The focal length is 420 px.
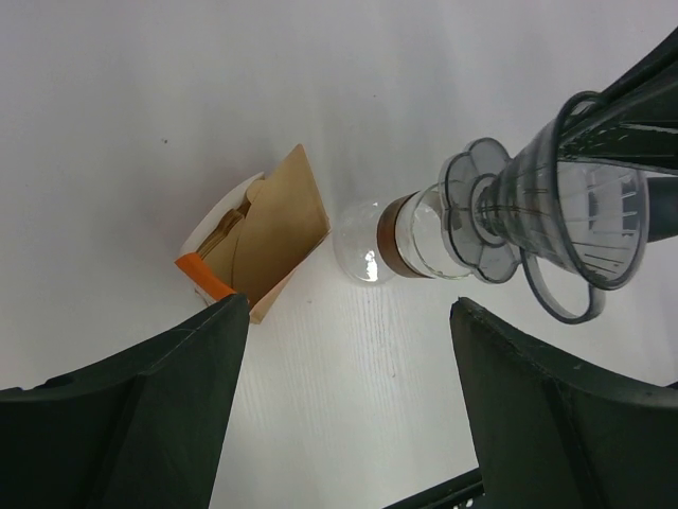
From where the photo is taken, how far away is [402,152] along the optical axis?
440mm

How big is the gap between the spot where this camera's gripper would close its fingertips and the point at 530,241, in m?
0.116

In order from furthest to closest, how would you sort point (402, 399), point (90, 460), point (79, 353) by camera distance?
point (402, 399) > point (79, 353) > point (90, 460)

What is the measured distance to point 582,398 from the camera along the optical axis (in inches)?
2.56

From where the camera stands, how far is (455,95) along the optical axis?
470 millimetres

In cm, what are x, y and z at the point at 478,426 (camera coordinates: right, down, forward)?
(3.8, 4.9, 11.8)

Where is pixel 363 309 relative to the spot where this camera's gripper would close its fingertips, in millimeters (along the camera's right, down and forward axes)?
(18, 35, 266)

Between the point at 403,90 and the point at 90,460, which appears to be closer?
the point at 90,460

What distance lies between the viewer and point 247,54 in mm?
385

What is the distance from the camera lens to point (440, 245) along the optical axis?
0.914 ft

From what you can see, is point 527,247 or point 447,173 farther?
point 447,173

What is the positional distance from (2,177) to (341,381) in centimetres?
32.7

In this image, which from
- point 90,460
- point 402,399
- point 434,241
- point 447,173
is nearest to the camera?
point 90,460

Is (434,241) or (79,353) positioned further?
(79,353)

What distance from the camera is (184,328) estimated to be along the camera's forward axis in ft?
0.363

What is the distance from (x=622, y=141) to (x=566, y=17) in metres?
0.432

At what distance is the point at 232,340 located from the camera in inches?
5.18

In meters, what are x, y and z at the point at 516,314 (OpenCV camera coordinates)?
(0.203, 0.070, 0.486)

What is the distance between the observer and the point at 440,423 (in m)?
0.441

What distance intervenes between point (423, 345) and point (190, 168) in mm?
288

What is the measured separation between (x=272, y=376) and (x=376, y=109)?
28.6 centimetres

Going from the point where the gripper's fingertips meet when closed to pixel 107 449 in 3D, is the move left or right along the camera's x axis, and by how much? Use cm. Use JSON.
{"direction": "left", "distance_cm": 3.9}

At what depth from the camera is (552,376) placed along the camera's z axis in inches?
3.10

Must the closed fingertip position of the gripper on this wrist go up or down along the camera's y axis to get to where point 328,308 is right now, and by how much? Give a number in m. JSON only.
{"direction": "down", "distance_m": 0.032}

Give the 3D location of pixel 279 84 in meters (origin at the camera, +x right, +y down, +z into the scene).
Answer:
(-0.063, -0.163, 0.395)

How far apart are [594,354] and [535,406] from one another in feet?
1.779

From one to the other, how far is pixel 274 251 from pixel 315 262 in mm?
64
